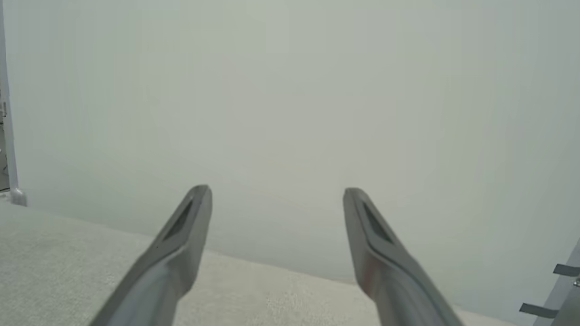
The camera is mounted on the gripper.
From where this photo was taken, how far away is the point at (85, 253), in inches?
16.1 in or so.
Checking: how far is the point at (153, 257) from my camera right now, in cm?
7.5 cm from the camera.
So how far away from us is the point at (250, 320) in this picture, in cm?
36.1 cm or so.
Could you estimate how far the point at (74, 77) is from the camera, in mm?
It's 663 mm away.
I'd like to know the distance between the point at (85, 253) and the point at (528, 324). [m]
Roughly 0.786 m.
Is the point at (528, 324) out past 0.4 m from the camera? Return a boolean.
True
